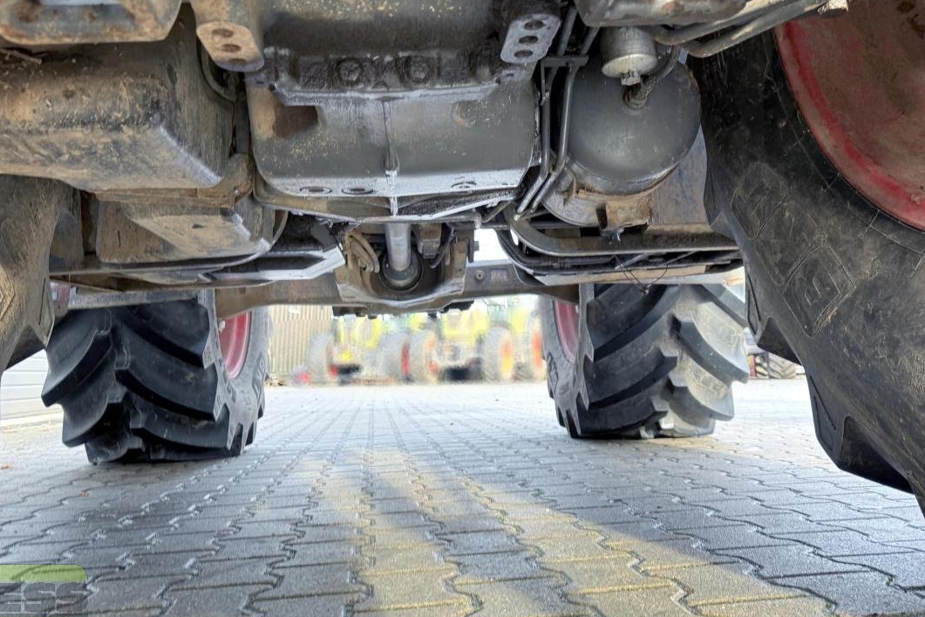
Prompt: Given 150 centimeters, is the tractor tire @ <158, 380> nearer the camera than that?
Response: no

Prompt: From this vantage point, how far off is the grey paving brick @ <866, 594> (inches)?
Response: Its depth is about 48.0 inches.

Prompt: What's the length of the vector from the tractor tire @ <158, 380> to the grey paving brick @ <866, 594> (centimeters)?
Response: I get 162.3 centimeters.

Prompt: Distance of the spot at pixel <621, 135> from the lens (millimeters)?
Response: The depth is 1200 millimeters.

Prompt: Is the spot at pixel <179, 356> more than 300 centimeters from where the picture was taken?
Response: no

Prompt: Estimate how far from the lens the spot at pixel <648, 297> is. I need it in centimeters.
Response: It's 246.8 centimeters away.

